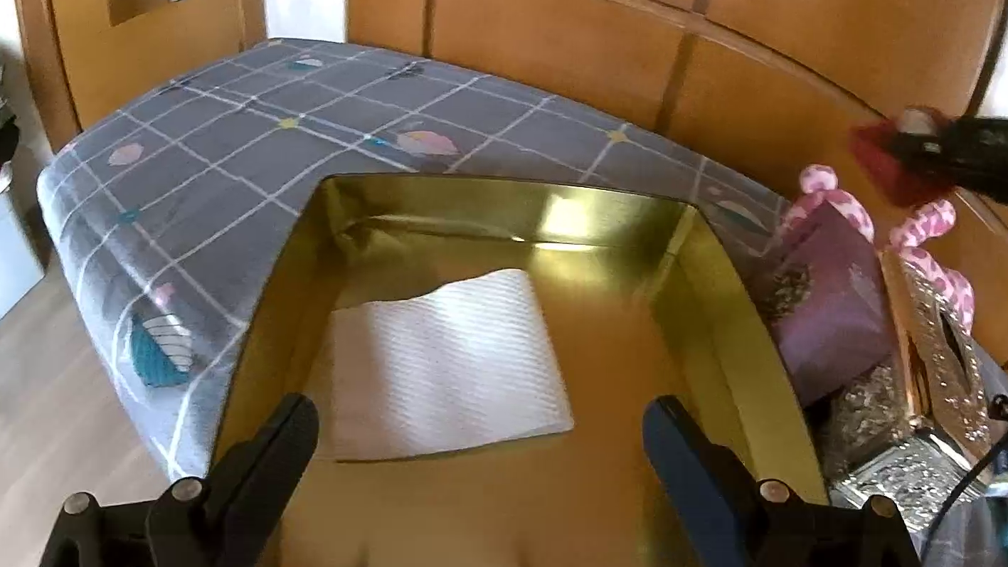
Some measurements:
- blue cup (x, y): not in view
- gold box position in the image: (504,186)
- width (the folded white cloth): 0.125m
